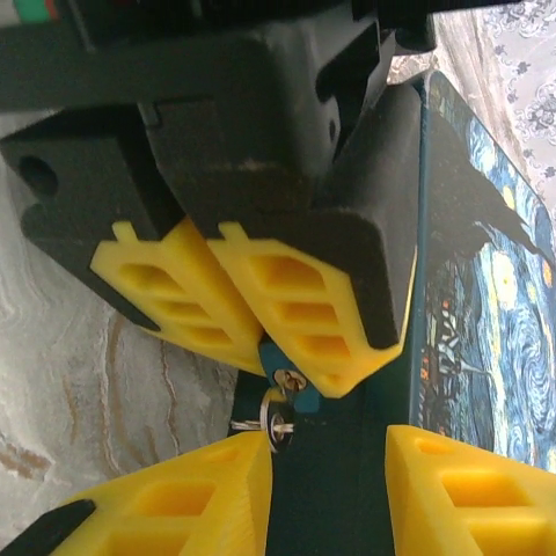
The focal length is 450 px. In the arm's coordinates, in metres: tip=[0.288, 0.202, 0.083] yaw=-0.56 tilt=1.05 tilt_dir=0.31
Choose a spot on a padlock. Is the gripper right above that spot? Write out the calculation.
Padlock: at (279, 423)
Where the gripper would land: (157, 438)
Error right in the picture ~ 0.002 m
Error up in the picture ~ 0.005 m
Picture right, in the arm's axes = (cos(yaw), sin(yaw)) = (cos(-0.56), sin(-0.56)) = (0.847, -0.531)
Picture up, in the arm's axes = (-sin(yaw), cos(yaw)) = (0.531, 0.847)
Move = error right * picture right + error up * picture up = 0.002 * (0.847, -0.531) + 0.005 * (0.531, 0.847) = (0.004, 0.003) m
Target = tip + move = (0.288, 0.202) + (0.004, 0.003) = (0.292, 0.205) m
Distance to move = sqrt(0.004**2 + 0.003**2) = 0.005 m
Lined up (within 0.02 m)? 0.005 < 0.02, so yes
